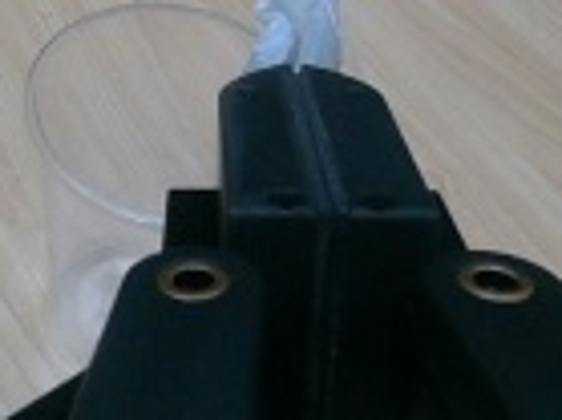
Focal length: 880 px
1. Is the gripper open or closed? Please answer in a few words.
Closed, jaws together
2. I'd like to know which is nearer the camera: the surface at (200, 292) or the small white crumpled scrap near (301, 30).
The surface at (200, 292)
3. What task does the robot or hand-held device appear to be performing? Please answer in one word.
Grasping
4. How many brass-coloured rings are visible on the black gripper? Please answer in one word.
Two
